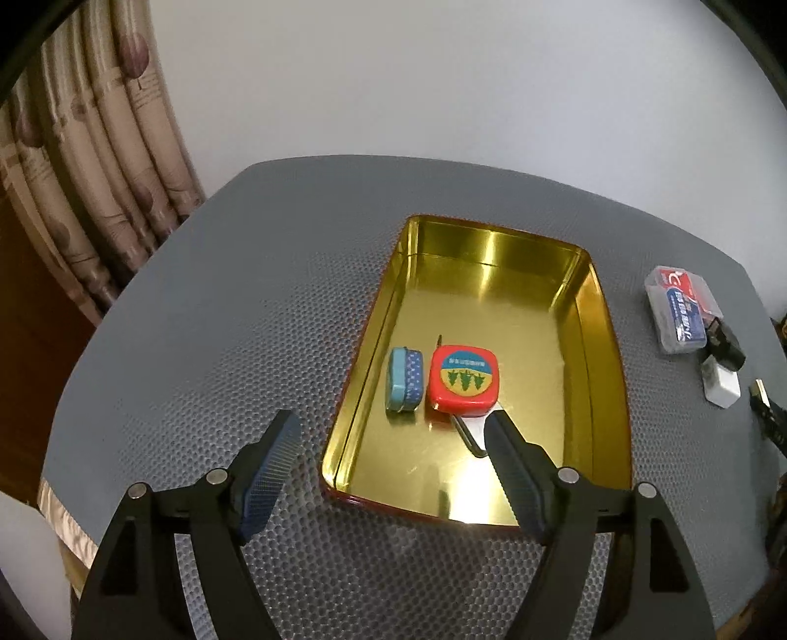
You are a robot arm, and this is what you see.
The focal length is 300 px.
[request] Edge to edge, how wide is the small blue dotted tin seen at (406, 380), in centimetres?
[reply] It measures about 2cm.
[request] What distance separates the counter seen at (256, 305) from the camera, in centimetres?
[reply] Somewhere near 26cm.
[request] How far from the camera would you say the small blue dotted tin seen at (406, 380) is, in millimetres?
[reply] Its depth is about 180mm.
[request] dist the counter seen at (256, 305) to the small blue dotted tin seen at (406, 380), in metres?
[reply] roughly 0.17m
